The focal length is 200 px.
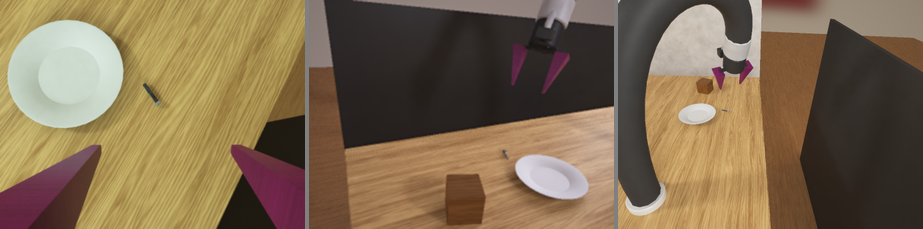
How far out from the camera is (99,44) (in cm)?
27.3

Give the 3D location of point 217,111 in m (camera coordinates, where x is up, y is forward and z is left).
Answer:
(0.004, 0.280, -0.090)

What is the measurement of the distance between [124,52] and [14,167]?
205 mm

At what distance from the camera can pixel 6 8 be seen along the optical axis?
0.286 meters

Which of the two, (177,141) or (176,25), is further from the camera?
(176,25)

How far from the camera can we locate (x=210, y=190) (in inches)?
10.35

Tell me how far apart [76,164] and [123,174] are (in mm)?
187

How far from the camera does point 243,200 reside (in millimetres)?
855

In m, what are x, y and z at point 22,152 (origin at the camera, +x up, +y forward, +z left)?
(-0.047, 0.257, 0.164)

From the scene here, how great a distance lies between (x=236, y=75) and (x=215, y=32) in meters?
0.071

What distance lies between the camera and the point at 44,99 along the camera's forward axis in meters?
0.262

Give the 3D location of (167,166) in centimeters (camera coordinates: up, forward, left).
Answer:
(-6.8, 26.4, -2.0)

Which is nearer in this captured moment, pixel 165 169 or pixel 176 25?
pixel 165 169

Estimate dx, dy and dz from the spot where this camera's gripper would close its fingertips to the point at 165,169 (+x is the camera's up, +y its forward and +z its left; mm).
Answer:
(-52, 151, -9)

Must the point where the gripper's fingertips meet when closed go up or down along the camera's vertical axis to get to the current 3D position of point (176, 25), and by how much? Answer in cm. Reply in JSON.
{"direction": "up", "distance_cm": 14.8}

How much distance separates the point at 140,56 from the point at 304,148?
0.701 metres

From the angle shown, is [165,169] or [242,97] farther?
[242,97]

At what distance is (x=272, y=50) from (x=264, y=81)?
5.0cm

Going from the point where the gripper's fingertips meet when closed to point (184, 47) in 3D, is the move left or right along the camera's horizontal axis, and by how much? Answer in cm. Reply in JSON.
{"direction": "right", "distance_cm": 3.8}

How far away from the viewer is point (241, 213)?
0.821 m

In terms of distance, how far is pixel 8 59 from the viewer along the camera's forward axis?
0.900ft

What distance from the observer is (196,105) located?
0.280 metres

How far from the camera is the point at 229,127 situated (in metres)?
0.278

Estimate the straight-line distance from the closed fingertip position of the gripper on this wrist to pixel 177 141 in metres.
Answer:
0.160

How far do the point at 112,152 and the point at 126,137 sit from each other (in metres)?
0.025
